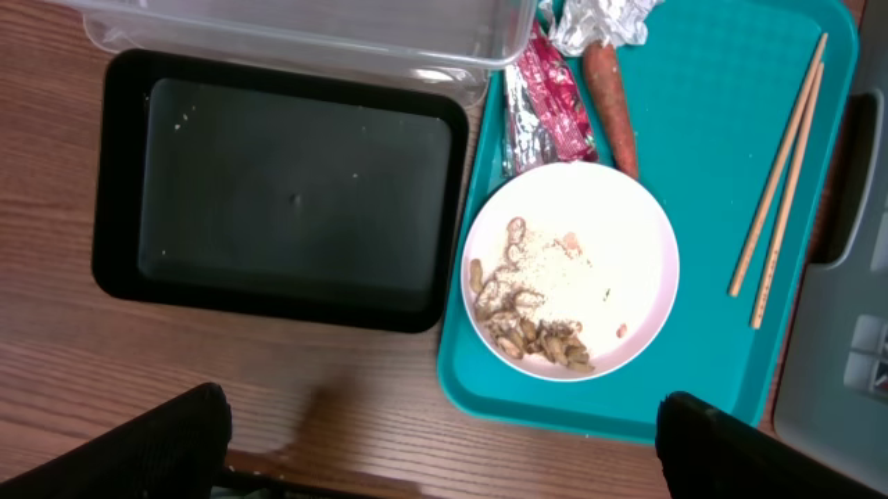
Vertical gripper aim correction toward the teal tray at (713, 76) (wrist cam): up
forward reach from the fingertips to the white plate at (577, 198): 293 mm
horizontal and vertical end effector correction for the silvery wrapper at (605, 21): 125 mm to the right and 79 mm up
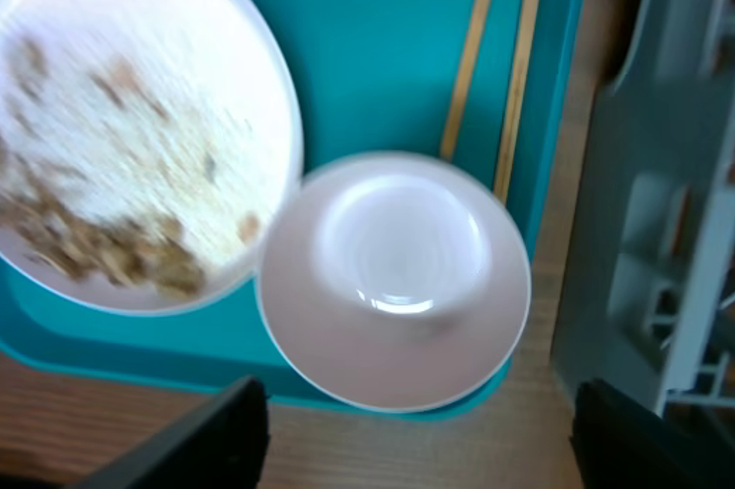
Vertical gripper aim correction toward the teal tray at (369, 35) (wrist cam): up
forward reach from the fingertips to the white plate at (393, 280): 136 mm
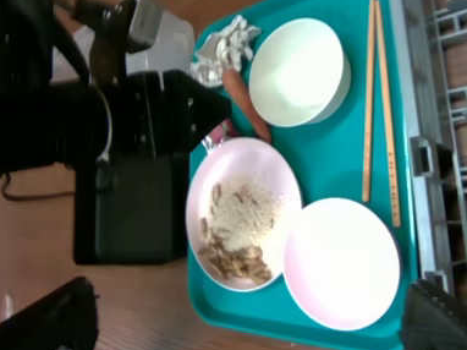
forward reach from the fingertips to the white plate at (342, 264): 248 mm
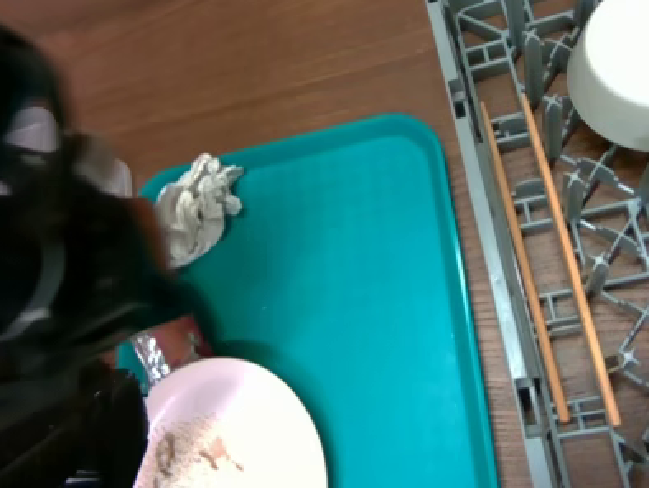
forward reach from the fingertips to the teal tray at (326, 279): 299 mm
